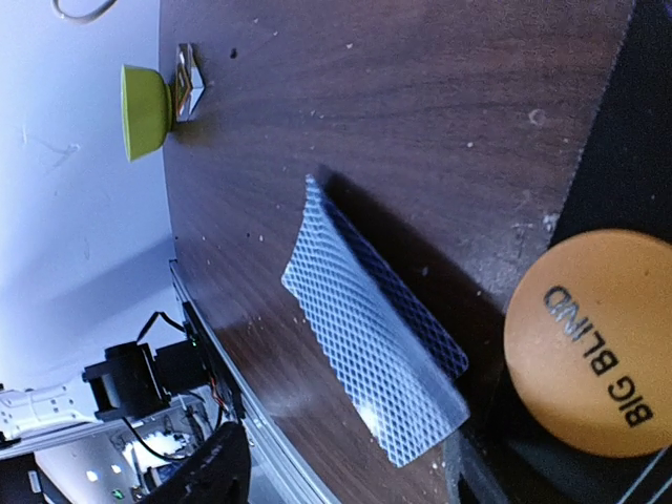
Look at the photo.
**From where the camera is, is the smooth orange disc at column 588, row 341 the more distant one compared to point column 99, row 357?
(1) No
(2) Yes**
1

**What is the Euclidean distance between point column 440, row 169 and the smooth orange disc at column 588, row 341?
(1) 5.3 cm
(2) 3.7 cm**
1

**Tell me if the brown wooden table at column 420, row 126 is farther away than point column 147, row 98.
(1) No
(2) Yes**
1

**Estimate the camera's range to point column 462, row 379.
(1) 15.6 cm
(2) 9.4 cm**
2

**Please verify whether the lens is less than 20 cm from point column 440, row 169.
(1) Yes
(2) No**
1

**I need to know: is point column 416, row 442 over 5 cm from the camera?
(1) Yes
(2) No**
1

